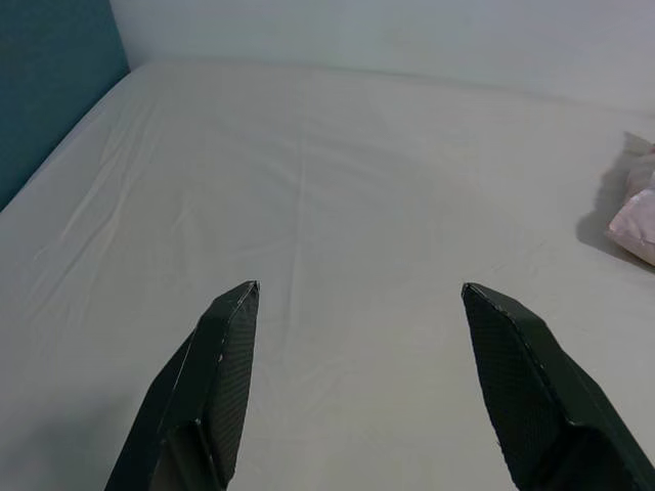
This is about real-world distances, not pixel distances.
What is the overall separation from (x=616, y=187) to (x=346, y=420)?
0.54 meters

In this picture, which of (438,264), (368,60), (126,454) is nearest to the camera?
(126,454)

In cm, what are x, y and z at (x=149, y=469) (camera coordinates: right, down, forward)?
(-2.6, 3.3, 6.0)

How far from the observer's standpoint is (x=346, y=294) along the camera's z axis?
459mm

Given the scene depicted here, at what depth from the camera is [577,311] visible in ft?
1.50

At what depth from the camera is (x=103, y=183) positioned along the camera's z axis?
0.57 metres

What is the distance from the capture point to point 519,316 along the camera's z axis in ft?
0.29

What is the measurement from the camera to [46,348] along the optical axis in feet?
1.34

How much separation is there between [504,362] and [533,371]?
0.01 meters

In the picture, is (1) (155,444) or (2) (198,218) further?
(2) (198,218)

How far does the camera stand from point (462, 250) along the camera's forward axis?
20.16 inches

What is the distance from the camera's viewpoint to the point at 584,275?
19.35 inches

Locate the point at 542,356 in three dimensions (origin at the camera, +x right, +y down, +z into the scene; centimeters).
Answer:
(4.0, 2.2, 7.8)

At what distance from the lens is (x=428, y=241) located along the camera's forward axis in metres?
0.52

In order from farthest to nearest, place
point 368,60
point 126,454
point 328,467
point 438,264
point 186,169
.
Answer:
point 368,60 → point 186,169 → point 438,264 → point 328,467 → point 126,454

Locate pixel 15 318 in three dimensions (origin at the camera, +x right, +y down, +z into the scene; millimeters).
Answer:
(-319, 80, 427)

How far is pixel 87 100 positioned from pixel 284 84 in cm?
34.1

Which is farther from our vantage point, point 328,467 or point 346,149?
point 346,149

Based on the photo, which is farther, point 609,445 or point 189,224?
point 189,224

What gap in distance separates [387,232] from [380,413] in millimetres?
228

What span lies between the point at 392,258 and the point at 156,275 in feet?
0.90

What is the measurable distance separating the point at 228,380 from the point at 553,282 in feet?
1.61

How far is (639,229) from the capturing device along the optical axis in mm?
469
